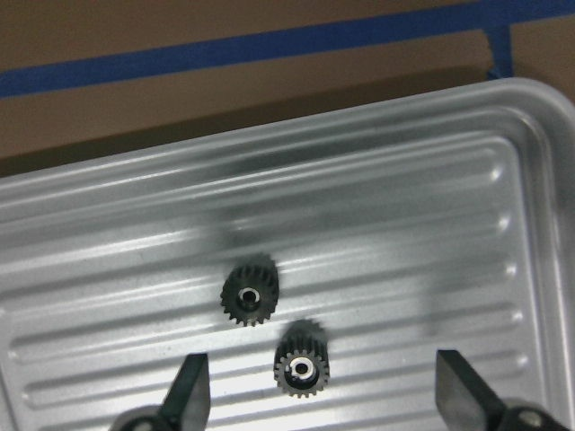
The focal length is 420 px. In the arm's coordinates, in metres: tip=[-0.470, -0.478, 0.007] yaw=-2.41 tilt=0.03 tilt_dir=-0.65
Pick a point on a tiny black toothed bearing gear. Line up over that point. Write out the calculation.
Tiny black toothed bearing gear: pixel (250, 292)
Spot straight below the gripper: (320, 365)
Offset right in the picture ~ -0.026 m
Offset up in the picture ~ 0.030 m
Picture right, in the arm's axes = (cos(yaw), sin(yaw)) = (cos(-2.41), sin(-2.41)) = (-0.744, -0.668)
Picture up, in the arm's axes = (-sin(yaw), cos(yaw)) = (0.668, -0.744)
Move = offset right * picture right + offset up * picture up = -0.026 * (-0.744, -0.668) + 0.030 * (0.668, -0.744) = (0.039, -0.005) m
Goal = tip + move = (-0.470, -0.478) + (0.039, -0.005) = (-0.431, -0.483) m
Length of the move = sqrt(0.039**2 + (-0.005)**2) = 0.039 m
Lined up before moving (within 0.02 m)? 0.039 >= 0.02, so no
